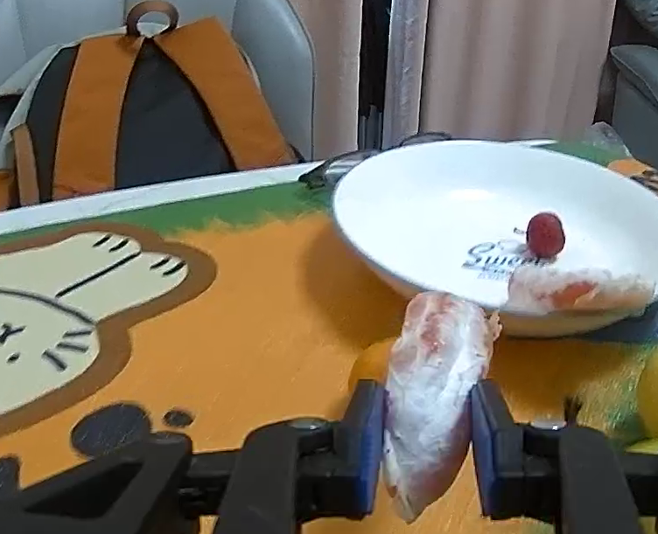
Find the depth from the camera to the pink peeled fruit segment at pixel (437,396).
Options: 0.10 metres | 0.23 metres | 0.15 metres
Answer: 0.15 metres
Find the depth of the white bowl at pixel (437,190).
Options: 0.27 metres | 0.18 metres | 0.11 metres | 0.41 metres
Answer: 0.41 metres
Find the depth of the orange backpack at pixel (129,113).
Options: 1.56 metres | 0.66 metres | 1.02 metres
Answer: 0.66 metres
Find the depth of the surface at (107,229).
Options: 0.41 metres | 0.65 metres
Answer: 0.41 metres
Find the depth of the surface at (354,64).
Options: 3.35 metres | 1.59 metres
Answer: 1.59 metres
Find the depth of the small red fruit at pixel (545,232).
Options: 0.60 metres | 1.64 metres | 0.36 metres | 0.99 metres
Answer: 0.36 metres
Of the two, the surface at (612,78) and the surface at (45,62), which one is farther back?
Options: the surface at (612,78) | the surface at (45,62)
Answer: the surface at (612,78)
